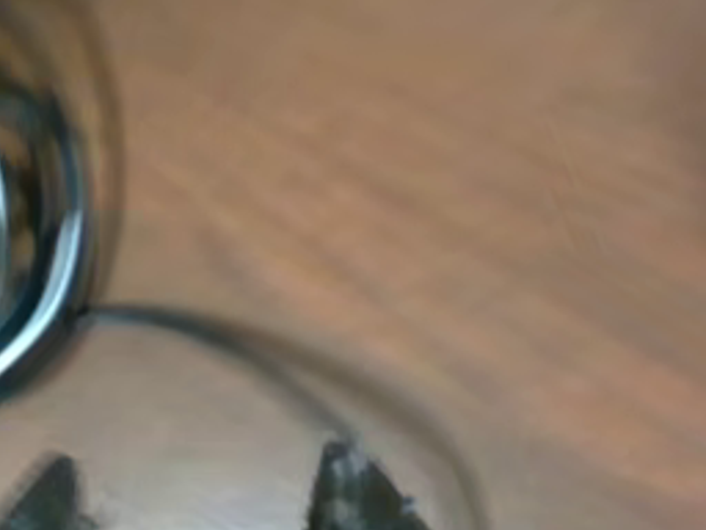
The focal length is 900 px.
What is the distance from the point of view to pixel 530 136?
273mm

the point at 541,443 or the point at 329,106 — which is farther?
the point at 329,106

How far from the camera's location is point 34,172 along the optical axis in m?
0.315

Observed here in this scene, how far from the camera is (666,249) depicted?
0.257m

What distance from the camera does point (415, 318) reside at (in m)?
0.268

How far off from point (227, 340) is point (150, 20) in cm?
12.5

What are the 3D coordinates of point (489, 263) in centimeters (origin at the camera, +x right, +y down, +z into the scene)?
(3.7, -0.1, 26.7)

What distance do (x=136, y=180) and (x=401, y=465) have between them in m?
0.129

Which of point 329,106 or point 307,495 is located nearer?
point 307,495

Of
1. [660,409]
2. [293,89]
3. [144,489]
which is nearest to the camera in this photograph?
[660,409]

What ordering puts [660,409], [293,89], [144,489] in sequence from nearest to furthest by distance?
[660,409] < [144,489] < [293,89]

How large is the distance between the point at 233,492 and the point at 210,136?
11.6 centimetres

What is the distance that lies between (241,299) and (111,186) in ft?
0.217

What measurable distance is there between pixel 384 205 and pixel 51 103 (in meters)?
0.136

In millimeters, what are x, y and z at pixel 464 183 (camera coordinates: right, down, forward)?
(31, -24, 274)

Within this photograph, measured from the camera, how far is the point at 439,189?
276 mm

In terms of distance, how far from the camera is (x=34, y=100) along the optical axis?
0.323 meters

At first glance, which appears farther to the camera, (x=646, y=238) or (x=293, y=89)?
(x=293, y=89)

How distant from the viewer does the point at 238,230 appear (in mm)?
289

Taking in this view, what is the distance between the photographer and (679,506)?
0.241m

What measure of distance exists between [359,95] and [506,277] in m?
0.074

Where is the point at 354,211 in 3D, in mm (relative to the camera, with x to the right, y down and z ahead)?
(-1, -17, 281)

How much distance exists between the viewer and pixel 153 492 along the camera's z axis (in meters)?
0.274
